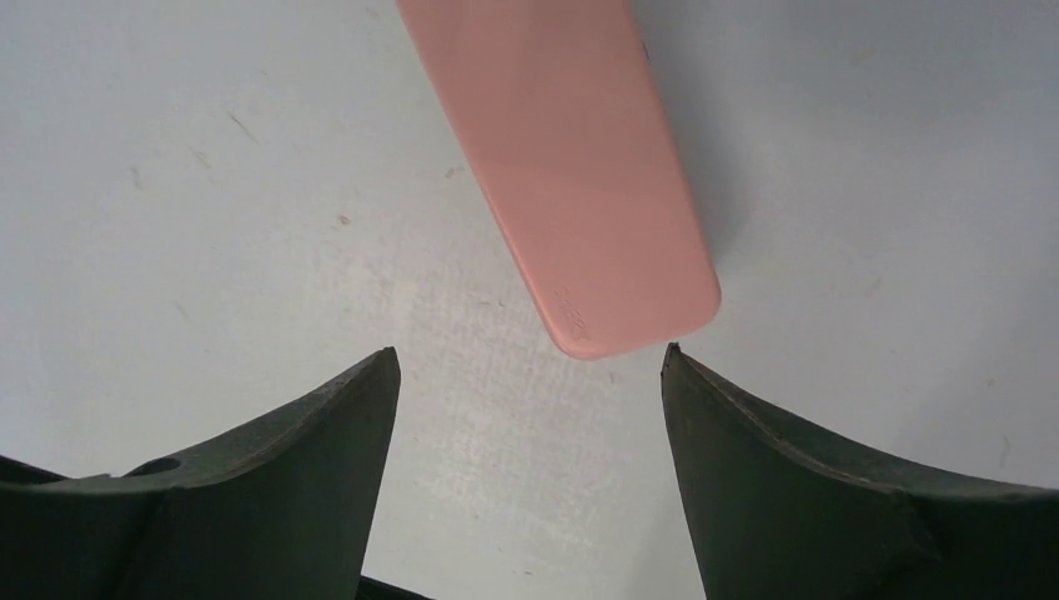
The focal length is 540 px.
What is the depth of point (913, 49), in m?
0.181
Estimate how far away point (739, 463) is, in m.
0.092
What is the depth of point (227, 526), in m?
0.065
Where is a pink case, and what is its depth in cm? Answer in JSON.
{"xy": [538, 69], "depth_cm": 17.5}
